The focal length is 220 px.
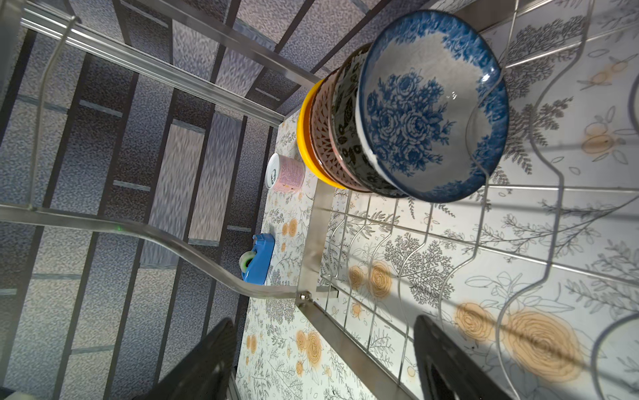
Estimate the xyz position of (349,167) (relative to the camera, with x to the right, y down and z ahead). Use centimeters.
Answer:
(2.1, -2.4, 17.1)

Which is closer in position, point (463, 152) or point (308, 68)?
point (463, 152)

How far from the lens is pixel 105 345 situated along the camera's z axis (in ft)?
1.700

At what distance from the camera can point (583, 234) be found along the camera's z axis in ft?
0.471

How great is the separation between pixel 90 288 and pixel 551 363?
771mm

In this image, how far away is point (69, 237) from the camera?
48.9 cm

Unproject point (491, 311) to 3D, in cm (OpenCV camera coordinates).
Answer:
(13.3, 8.1, 17.6)

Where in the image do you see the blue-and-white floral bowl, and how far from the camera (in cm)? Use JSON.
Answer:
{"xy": [428, 111], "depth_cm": 19.7}

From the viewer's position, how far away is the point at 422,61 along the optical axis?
0.178 meters

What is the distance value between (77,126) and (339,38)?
0.595m

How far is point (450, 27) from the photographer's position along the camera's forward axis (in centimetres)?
15.7

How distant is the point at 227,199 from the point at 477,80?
2.127 feet

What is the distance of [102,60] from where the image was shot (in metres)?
0.520

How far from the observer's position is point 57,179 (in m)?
0.480

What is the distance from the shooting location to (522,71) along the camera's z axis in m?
0.188

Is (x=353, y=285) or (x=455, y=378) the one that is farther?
(x=353, y=285)

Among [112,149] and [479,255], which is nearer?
[479,255]

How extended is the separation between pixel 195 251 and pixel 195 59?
1.646 feet
